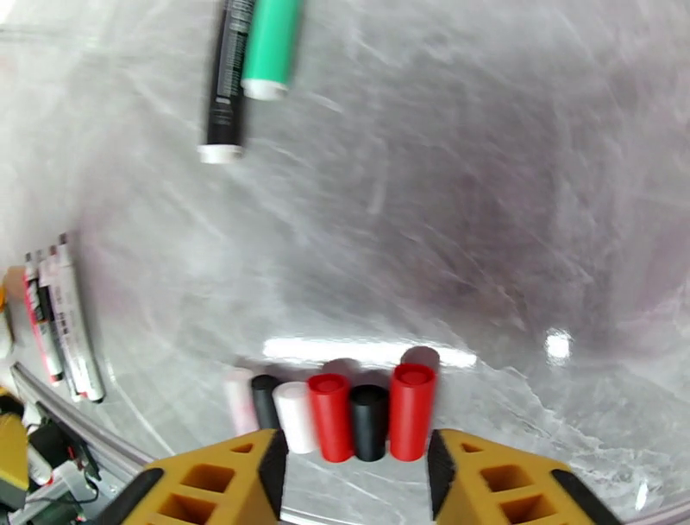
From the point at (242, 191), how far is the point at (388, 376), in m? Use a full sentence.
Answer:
The straight-line distance between the point at (242, 191) and the point at (388, 376) is 0.095 metres.
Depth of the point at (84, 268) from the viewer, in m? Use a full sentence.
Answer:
The point at (84, 268) appears at a camera distance of 0.203 metres.
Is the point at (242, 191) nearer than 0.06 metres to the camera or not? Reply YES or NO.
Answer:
NO
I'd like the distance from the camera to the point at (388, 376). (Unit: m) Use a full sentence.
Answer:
From the viewpoint of this photo, the point at (388, 376) is 0.140 metres away.
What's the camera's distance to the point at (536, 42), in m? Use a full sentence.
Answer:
The depth at the point at (536, 42) is 0.095 metres.
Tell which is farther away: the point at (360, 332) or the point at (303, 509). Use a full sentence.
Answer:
Comparing the point at (303, 509) and the point at (360, 332), the more distant object is the point at (303, 509).
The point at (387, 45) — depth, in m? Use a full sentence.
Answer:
The distance between the lens and the point at (387, 45) is 0.112 metres.
